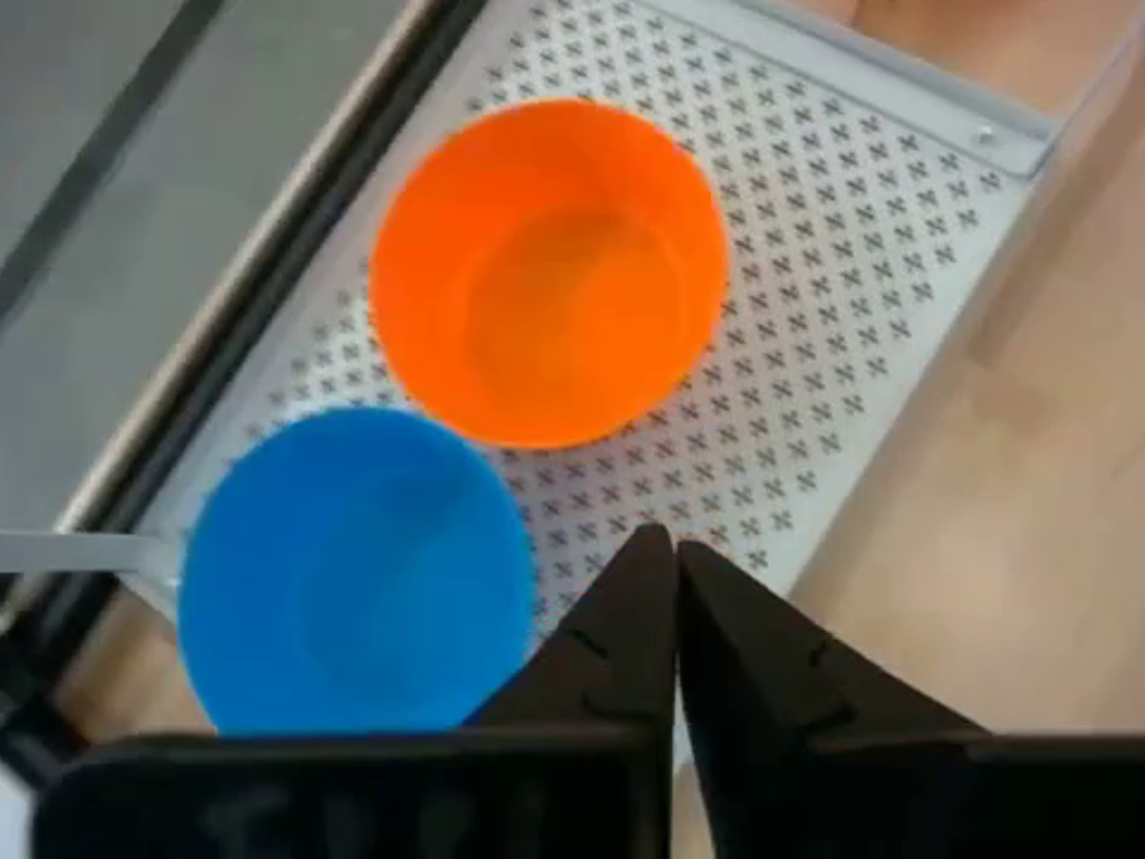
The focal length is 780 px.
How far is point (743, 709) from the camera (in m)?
0.07
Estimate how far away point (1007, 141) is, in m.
0.28
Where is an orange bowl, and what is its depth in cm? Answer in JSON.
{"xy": [552, 251], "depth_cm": 29.5}
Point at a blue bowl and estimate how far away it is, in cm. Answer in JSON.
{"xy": [354, 597], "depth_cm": 28.6}
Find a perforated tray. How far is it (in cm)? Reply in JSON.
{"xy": [874, 206], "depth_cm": 28.1}
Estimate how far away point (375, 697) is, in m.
0.28
